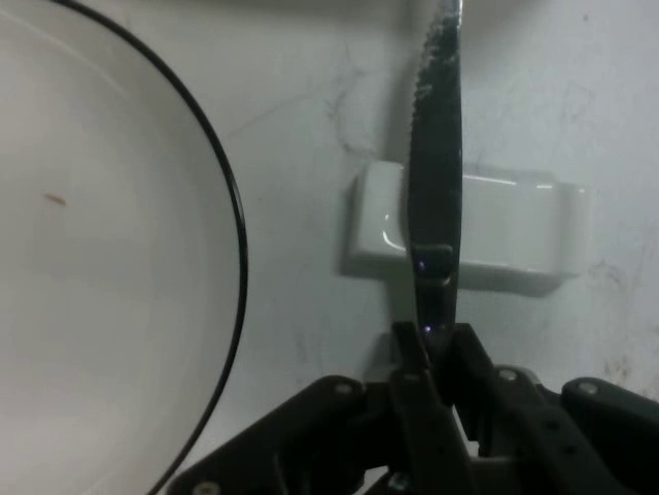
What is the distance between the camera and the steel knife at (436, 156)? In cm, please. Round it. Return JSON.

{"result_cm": 18}

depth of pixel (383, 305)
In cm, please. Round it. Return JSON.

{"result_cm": 20}

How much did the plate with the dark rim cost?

The photo doesn't show what the plate cost, so I can't tell.

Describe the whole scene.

A black gripper reaches in from the bottom of the view and holds a knife with a serrated edge. Behind the knife is a small glossy white block on a whitish, marked surface. On the left is part of a white round dish with a dark rim and a small brownish speck on it.

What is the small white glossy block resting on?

It is resting on a whitish, scuffed flat surface.

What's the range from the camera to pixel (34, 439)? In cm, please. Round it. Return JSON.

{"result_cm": 19}

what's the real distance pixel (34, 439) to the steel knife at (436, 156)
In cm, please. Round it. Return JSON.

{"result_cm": 15}

